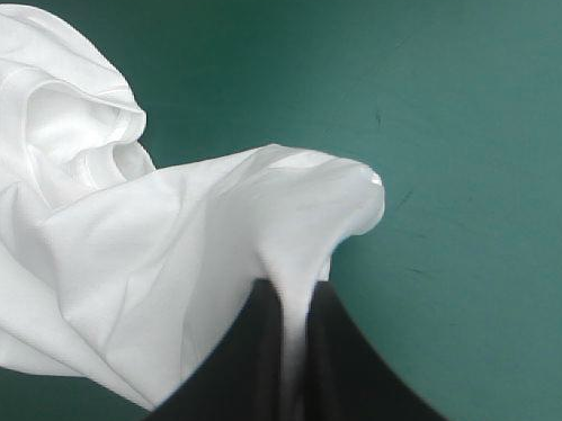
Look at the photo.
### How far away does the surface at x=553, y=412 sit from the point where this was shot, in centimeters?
31.9 cm.

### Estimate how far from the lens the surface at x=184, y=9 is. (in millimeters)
373 mm.

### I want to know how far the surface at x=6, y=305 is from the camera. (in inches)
11.2 in.

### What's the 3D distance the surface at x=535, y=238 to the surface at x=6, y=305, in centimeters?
29.4 cm.

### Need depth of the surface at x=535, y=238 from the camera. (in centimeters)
33.3 cm.

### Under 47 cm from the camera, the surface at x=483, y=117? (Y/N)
Y.

